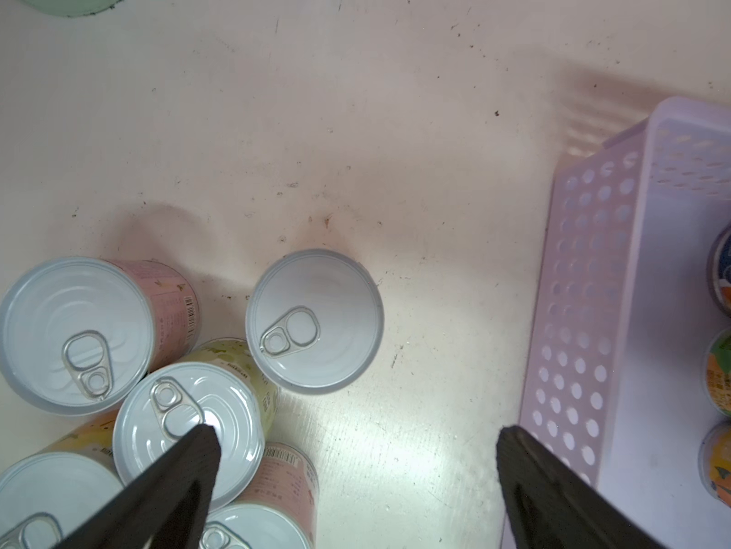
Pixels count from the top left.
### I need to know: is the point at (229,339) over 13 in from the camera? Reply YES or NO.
NO

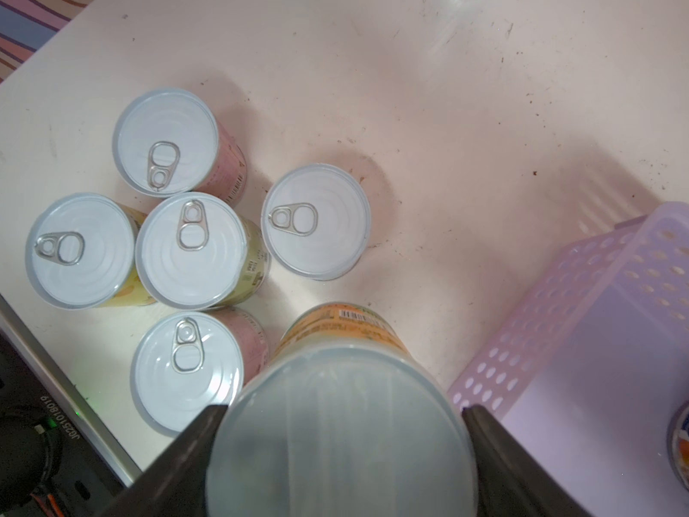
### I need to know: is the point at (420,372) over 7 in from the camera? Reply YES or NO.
NO

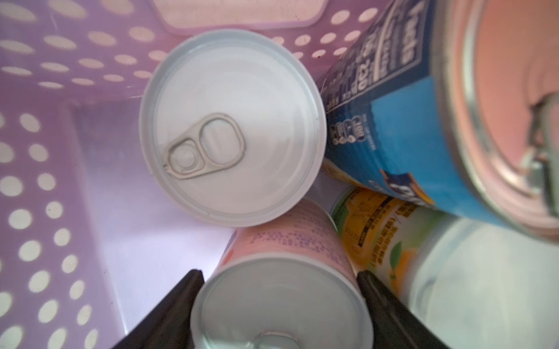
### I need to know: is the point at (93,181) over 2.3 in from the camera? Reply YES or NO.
YES

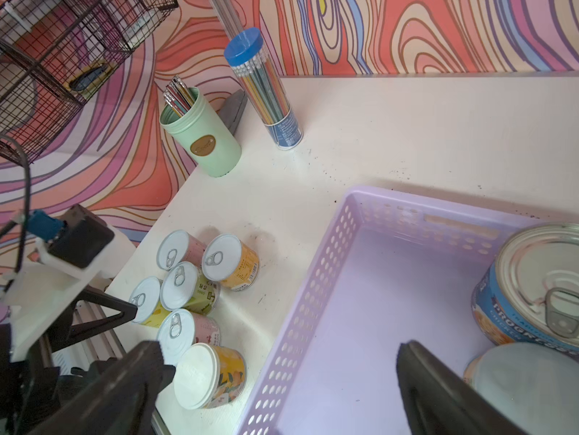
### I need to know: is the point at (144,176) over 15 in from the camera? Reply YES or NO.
YES

